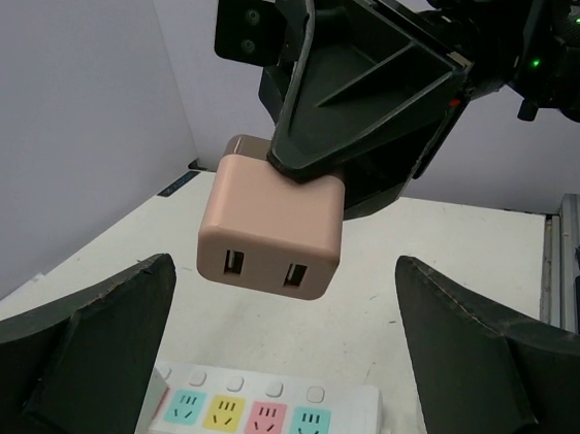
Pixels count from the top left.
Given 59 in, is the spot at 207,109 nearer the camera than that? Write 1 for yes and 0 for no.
1
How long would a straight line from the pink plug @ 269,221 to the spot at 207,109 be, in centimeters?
81.9 cm.
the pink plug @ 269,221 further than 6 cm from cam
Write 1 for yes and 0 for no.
1
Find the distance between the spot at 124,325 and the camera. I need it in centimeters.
11.0 cm.
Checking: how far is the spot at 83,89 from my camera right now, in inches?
27.4 in.
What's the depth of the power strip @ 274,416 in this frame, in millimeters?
373 mm.
